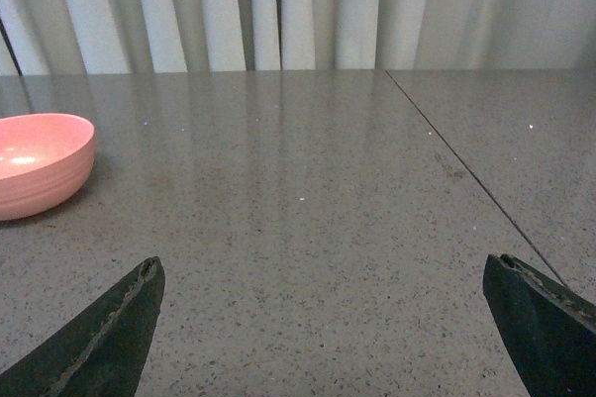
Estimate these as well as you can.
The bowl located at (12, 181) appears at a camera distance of 10.9 inches.
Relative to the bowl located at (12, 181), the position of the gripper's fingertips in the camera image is lower.
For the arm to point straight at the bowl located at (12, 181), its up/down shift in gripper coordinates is 2.8 inches down.
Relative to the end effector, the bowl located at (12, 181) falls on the left.
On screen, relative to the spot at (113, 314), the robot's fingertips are higher.
